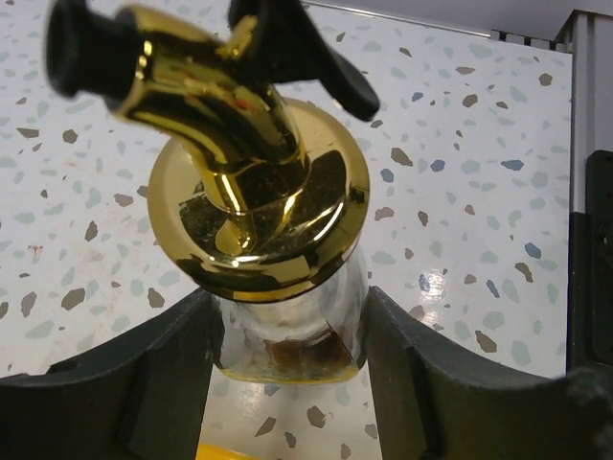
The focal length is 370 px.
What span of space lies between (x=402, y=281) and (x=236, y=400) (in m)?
0.165

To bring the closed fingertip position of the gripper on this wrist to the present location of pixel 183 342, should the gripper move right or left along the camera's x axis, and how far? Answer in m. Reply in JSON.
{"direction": "left", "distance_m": 0.026}

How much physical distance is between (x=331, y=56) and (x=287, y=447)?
279 mm

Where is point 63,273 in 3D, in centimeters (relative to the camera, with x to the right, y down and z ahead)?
(-21.8, 3.6, 32.4)

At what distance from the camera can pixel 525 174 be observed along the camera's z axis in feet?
1.174

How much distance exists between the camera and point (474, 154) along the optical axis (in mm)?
367

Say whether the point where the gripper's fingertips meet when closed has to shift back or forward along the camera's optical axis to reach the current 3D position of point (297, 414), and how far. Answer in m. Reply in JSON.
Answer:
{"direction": "forward", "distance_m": 0.132}

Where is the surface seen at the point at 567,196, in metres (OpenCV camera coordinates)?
(0.240, -0.034, 0.349)

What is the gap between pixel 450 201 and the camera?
348 mm

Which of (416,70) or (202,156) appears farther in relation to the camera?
(416,70)

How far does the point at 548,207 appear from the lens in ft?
1.129

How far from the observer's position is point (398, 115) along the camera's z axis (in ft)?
1.270

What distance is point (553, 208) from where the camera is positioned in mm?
344

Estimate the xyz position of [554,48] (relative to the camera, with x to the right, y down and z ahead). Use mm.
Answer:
(293, -224, 449)

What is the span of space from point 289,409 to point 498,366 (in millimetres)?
239

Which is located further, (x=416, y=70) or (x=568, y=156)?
(x=416, y=70)

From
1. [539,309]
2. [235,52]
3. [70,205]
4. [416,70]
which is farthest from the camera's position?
[416,70]

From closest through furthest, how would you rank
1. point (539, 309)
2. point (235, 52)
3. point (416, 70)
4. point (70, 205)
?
point (235, 52) → point (539, 309) → point (70, 205) → point (416, 70)

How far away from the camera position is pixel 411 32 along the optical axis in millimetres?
435

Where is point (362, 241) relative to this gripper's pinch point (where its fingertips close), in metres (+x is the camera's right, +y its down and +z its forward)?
(0.053, -0.016, 0.185)

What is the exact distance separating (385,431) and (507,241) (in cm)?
28.0

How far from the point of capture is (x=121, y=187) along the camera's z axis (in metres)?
0.357

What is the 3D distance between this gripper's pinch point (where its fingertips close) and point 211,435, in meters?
0.191

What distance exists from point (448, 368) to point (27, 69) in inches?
21.03

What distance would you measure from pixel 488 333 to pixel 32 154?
1.511 ft

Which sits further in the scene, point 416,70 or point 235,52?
point 416,70

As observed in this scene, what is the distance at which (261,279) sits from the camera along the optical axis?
0.079 meters
